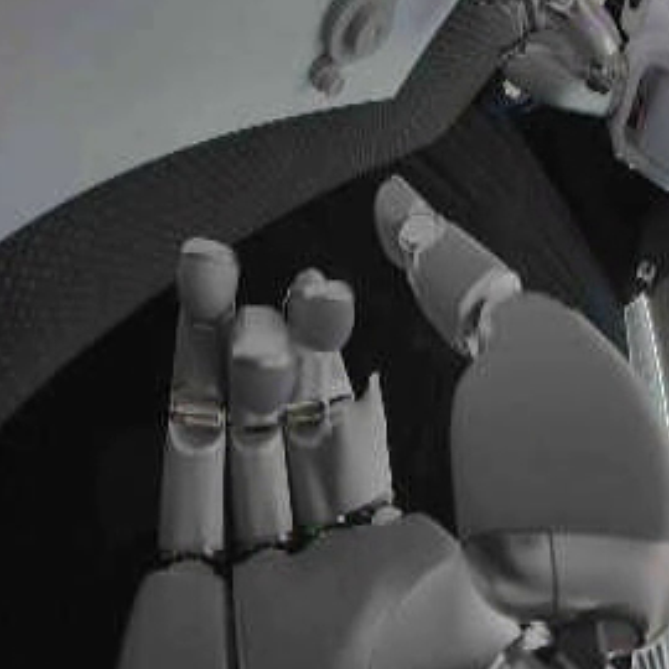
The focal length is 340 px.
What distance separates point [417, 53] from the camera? 294 mm
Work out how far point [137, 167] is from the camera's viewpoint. 164 mm
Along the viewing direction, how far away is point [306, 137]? 289 mm
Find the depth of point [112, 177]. 149 mm
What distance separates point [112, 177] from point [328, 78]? 143 mm
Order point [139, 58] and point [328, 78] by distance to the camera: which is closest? point [139, 58]
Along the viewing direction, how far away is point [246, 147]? 232 mm
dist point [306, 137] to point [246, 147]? 77 mm
